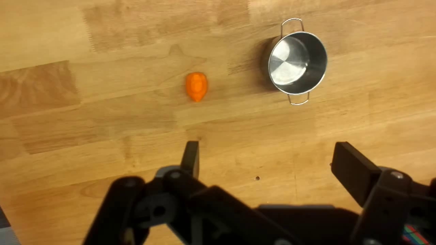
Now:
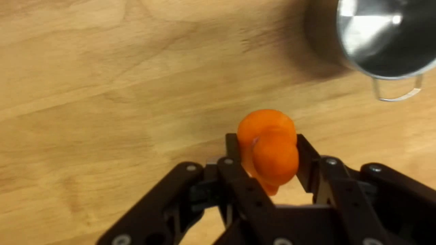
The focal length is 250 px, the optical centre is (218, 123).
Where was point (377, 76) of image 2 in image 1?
[286, 92]
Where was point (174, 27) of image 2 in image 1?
[194, 60]
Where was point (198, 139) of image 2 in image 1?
[201, 119]
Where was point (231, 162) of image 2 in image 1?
on the gripper
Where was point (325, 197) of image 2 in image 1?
on the gripper
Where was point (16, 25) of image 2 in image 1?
[115, 53]
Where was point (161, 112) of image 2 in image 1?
[183, 103]
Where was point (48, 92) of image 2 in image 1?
[125, 88]
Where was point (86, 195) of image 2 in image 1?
[135, 147]
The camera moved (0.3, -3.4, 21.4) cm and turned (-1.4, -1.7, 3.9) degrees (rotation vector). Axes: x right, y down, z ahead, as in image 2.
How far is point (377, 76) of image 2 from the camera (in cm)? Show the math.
Same point in image 1: (286, 92)
Lens distortion: small
Corrected for the turn = (286, 92) rotated by (1.4, 1.7, -3.9) degrees = (292, 81)
Disparity in x = 292 - 377 = -85 px
Pixels from centre = 292 - 218 = 74 px
Depth = (focal length · move right - pixels from centre · move ahead) / disparity = (250 · 0.3 - 74 · 21.4) / (-85) = (75 - 1583.6) / (-85) = -1508.6 / (-85) = 17.7 cm
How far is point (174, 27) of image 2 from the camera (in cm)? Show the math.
Same point in image 1: (194, 60)
Lens distortion: small
Corrected for the turn = (194, 60) rotated by (1.4, 1.7, -3.9) degrees = (197, 55)
Disparity in y = 55 - 27 = 28 px
Pixels from centre = 55 - 123 = -68 px
Depth = (focal length · move down - pixels from centre · move ahead) / disparity = (250 · (-3.4) - (-68) · 21.4) / 28 = (-850 - (-1455.2)) / 28 = 605.2 / 28 = 21.6 cm
